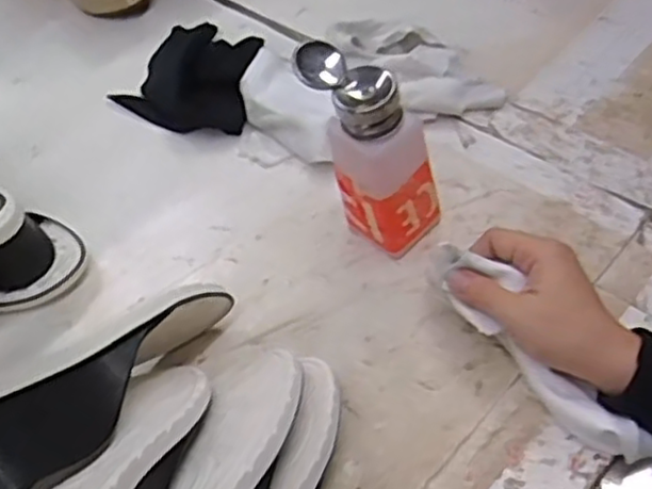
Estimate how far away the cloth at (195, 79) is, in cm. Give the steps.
Edge pixels: (108, 98), (244, 98)
Actual span ≈ 12.5 cm
Span in the image = 244 − 108 = 136 px
Focal length ≈ 750 px
Depth = focal length × actual span / span in the image = 750 × 12.5 / 136 = 68.9 cm
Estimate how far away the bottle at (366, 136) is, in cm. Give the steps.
Edge pixels: (323, 41), (398, 257)
Actual span ≈ 15.7 cm
Span in the image = √((398 − 323)² + (257 − 41)²) = 229 px
Depth = focal length × actual span / span in the image = 750 × 15.7 / 229 = 51.4 cm
